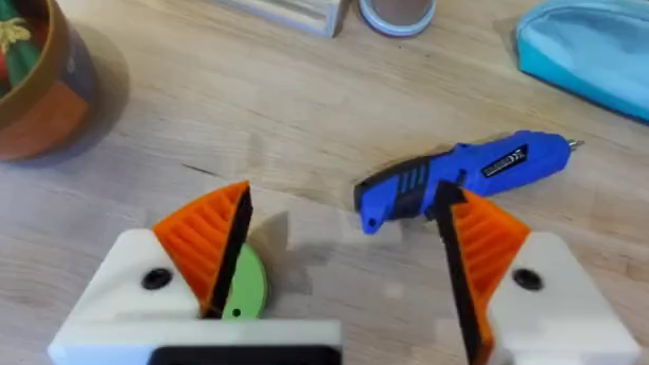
Estimate the distance between the camera and the point at x=60, y=312. (in cm)
=> 30 cm
What distance is the point at x=56, y=245 from the camera at, in cm?
=> 31 cm
What's the distance from my viewpoint to the point at x=33, y=253, in cm?
=> 31 cm
Is the point at x=565, y=103 in excess of 51 cm from the lens? Yes or no?
=> No
What's the depth of the point at x=143, y=183 in this frame, in cm?
=> 33 cm
How much distance lies between the point at x=56, y=245 and the point at x=565, y=103, point to point, in cm?
=> 49 cm
